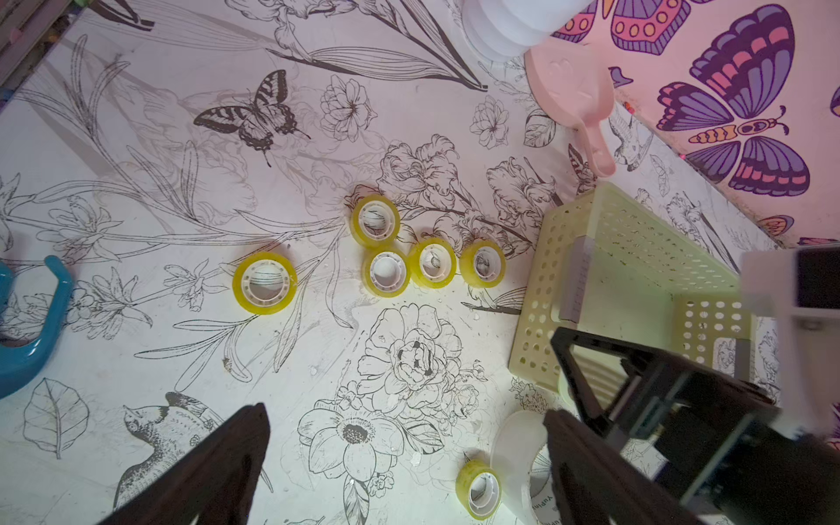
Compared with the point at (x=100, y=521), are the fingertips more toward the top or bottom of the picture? top
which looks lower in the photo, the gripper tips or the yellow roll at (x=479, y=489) the yellow roll at (x=479, y=489)
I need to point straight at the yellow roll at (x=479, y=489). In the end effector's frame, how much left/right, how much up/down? 7.5 centimeters right, then 24.2 centimeters down
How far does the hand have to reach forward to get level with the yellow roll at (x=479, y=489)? 10.4 centimeters
